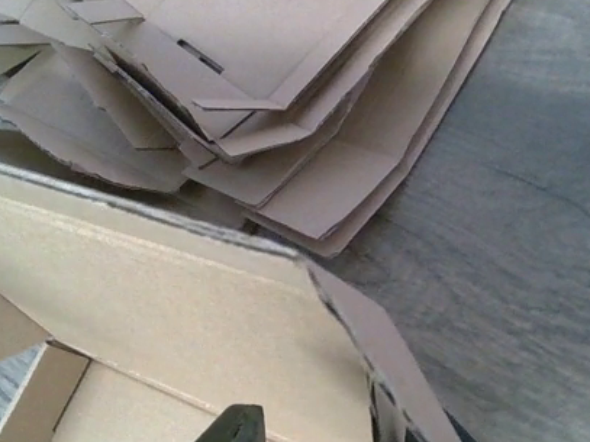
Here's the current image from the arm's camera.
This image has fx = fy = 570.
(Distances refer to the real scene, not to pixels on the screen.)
distance the spot at (496, 439) to the spot at (6, 334)	206 millimetres
z offset the spot at (215, 83) from the spot at (545, 409)	107 millimetres
further back: the spot at (138, 47) or the spot at (586, 226)	the spot at (138, 47)
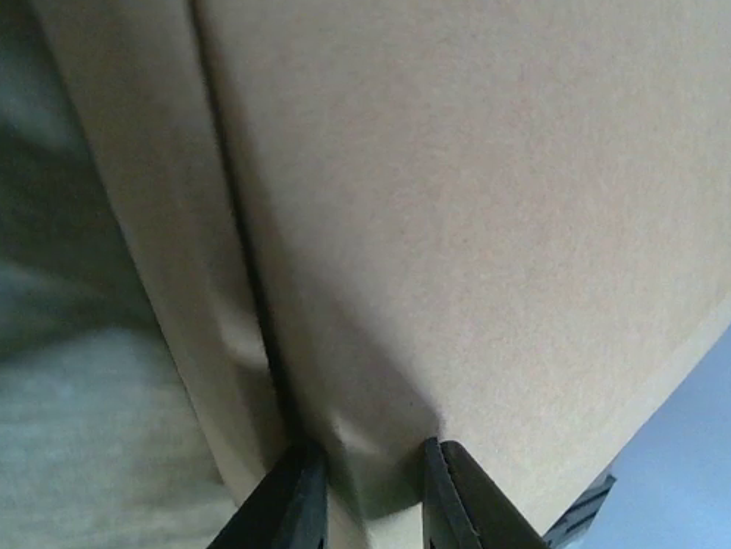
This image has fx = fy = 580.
distance the spot at (160, 454) to the spot at (684, 113)	137 millimetres
further back: the spot at (160, 454) or the spot at (555, 104)	the spot at (160, 454)
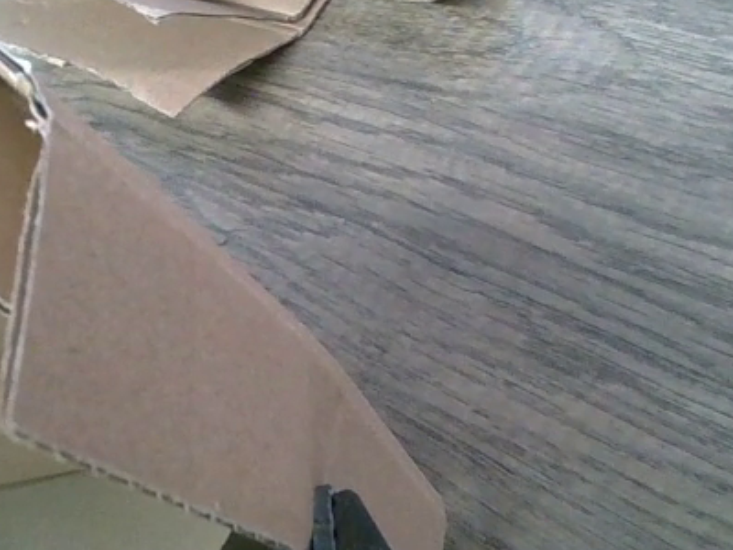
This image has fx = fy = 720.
distance the spot at (145, 72) to the spot at (596, 257)	159 millimetres
further back: the spot at (484, 224) or the spot at (354, 514)	the spot at (484, 224)
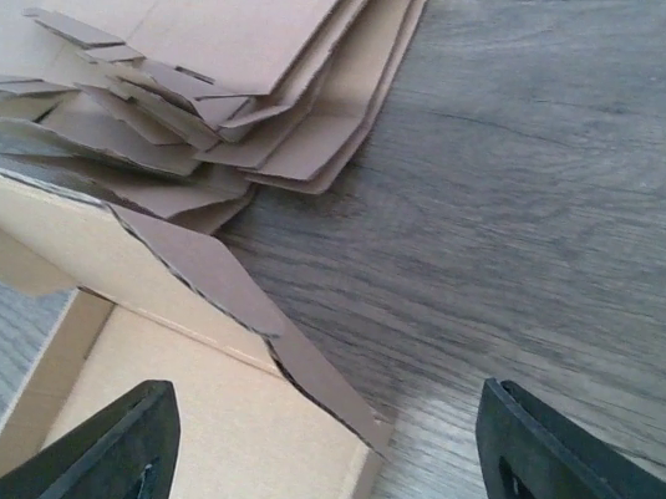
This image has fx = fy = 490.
distance the spot at (637, 263) to the spot at (641, 57)	114 millimetres
further back: the spot at (179, 72) or the spot at (637, 263)	the spot at (179, 72)
